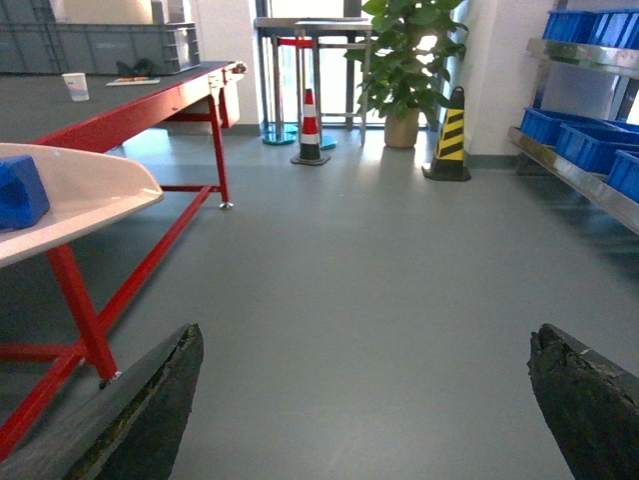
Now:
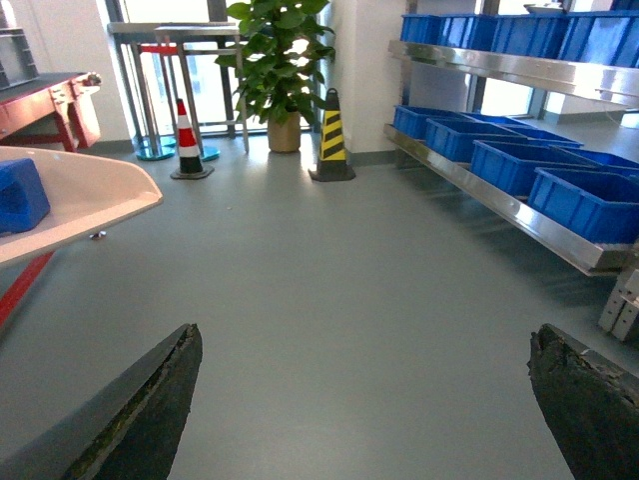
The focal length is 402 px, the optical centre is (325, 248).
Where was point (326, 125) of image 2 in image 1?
[448, 124]
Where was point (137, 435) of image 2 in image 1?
on the gripper
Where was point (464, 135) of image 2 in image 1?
[605, 144]
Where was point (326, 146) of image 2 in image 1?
[444, 145]
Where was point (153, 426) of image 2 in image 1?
on the gripper
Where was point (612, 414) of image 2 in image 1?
on the gripper
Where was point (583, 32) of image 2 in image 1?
out of view
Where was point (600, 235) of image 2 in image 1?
out of view
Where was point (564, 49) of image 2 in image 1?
out of view
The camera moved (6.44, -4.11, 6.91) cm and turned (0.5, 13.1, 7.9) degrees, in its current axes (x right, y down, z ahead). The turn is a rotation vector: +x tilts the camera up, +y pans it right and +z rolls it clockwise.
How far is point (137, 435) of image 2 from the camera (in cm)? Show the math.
Match in image 1: it moves with the camera, so can't triangulate
Depth by eye ≈ 7.2 cm
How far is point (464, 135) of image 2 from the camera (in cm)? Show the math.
Match in image 1: (605, 144)
Lens distortion: small
Corrected for the turn = (605, 144) rotated by (-0.5, -13.1, -7.9) degrees = (471, 132)
Parallax in x = 471 - 464 = 7 px, too small to triangulate
Depth by eye ≈ 207.1 cm
